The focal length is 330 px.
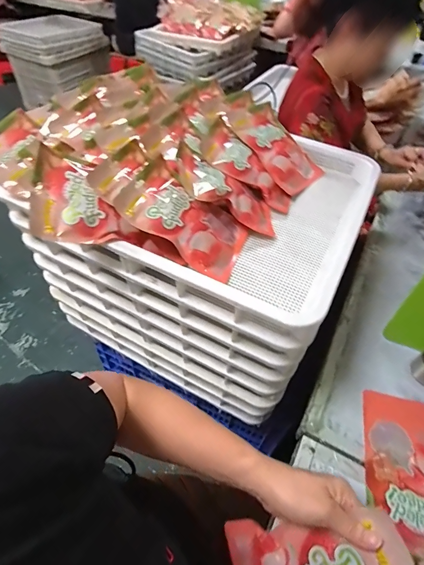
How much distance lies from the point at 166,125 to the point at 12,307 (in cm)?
126.6

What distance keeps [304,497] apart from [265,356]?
0.232m

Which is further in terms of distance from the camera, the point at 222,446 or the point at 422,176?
the point at 422,176

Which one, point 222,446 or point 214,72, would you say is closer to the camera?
point 222,446

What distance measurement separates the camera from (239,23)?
189.0cm

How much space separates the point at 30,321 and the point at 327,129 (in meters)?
1.377

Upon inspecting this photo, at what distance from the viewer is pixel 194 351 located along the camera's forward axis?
66.2 cm

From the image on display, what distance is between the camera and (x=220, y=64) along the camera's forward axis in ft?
6.329

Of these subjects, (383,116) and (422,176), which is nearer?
(422,176)

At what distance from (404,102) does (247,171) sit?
35.01 inches

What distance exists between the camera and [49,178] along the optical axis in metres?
0.510

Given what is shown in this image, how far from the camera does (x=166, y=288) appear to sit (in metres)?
0.542

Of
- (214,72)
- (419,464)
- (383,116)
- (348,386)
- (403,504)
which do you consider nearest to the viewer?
(403,504)

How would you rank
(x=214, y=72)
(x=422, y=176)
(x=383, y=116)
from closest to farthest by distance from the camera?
1. (x=422, y=176)
2. (x=383, y=116)
3. (x=214, y=72)

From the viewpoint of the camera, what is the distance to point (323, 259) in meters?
0.563

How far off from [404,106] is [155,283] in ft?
3.713

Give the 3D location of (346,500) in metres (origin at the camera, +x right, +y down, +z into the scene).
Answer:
(0.138, 0.224, 0.338)

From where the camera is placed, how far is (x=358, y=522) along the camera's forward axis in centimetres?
32.6

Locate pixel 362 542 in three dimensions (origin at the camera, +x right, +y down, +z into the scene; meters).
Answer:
(0.145, 0.250, 0.317)

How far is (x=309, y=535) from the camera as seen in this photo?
1.172 ft

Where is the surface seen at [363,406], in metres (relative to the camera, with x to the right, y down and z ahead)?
(0.280, 0.230, 0.610)

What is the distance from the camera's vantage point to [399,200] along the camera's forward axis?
1.036 meters

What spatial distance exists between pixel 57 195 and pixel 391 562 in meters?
0.606
